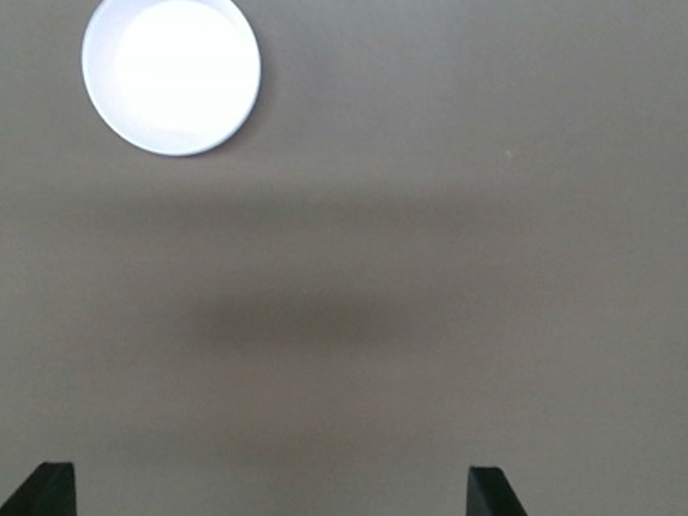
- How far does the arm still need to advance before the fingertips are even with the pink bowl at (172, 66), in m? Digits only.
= 0.337
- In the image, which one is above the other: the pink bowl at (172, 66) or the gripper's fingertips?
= The pink bowl at (172, 66).
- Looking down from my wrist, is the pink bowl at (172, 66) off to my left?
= Yes.
